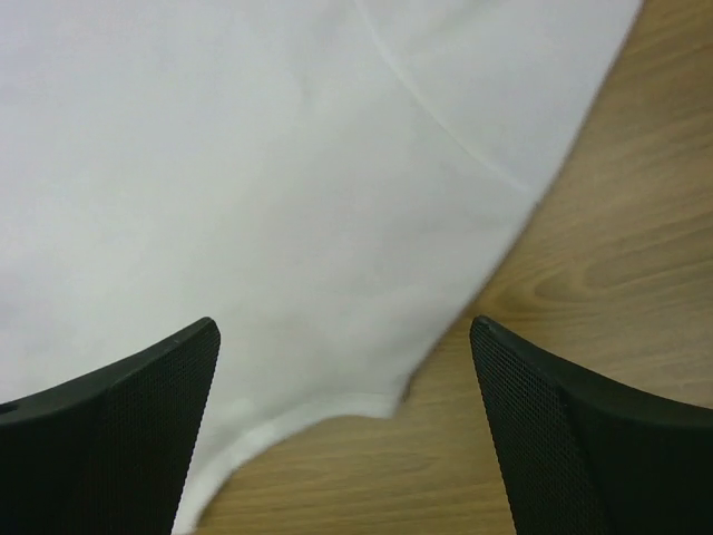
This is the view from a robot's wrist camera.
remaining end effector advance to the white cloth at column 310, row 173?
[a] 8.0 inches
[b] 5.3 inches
[b] 5.3 inches

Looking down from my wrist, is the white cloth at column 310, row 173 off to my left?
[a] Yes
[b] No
[a] Yes

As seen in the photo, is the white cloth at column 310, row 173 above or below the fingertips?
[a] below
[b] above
[b] above

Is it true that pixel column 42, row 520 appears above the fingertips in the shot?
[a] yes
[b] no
[b] no

